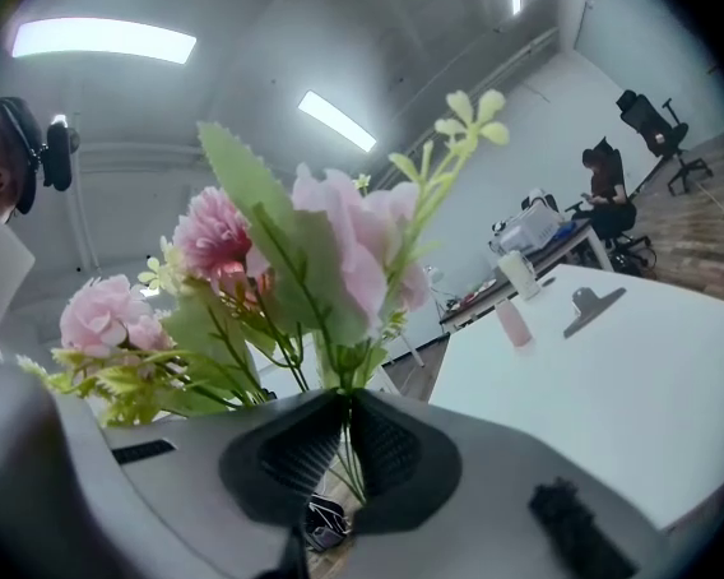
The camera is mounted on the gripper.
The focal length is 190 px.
From the lens, the vase at 513,319 is about 0.4 meters away.
In this image, the depth of pixel 216,185 is roughly 2.0 meters.
Pixel 286,162 has a depth from the camera of 2.5 meters.
Along the camera's viewing axis, pixel 472,186 is 2.7 meters out.
Pixel 509,170 sits 2.3 meters from the camera.
Comparing pixel 446,241 with pixel 310,126, the object at greater depth is pixel 446,241.
